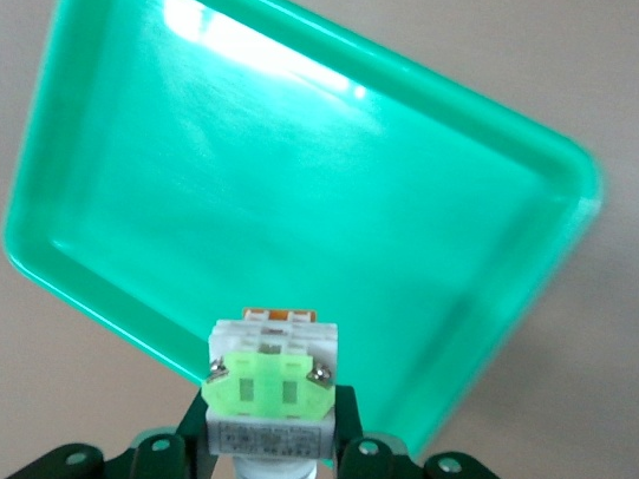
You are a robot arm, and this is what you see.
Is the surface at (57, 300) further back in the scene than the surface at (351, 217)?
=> yes
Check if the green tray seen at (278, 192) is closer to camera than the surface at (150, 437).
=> no
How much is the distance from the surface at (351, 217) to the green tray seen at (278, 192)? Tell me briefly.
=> 5.1 cm or so.
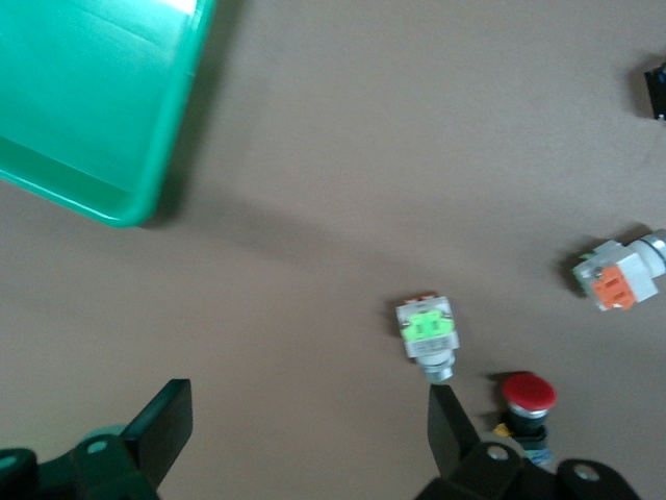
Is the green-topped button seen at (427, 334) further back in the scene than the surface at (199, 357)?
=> no
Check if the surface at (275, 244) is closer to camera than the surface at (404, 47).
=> no
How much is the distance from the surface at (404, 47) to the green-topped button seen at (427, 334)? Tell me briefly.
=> 19.7 cm or so.
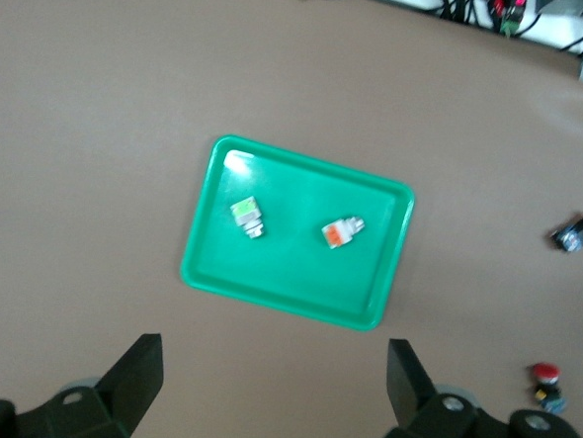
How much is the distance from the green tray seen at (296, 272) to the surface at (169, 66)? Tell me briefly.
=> 39.4 cm or so.
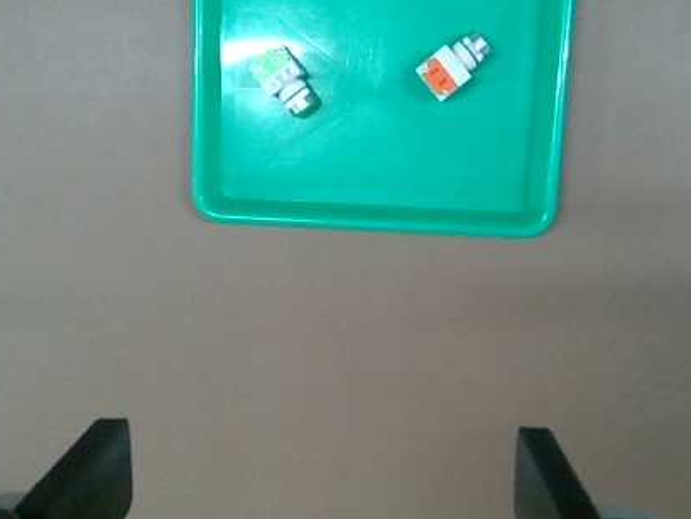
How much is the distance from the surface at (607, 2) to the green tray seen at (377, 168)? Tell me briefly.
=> 25.7 cm or so.
